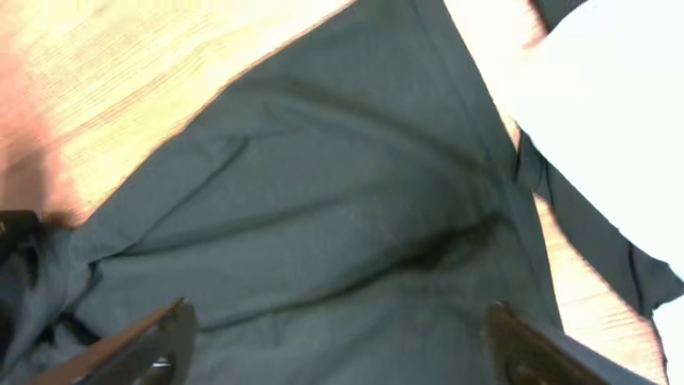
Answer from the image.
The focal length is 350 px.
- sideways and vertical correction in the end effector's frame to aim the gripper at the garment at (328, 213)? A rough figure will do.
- Shift 1 cm left and 6 cm down.
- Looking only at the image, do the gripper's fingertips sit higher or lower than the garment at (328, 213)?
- The gripper's fingertips are lower in the image.
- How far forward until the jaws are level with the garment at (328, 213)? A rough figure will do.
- Looks like 18 cm.
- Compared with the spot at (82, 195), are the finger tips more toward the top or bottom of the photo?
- The finger tips are nearer the bottom of the photo than the spot at (82, 195).
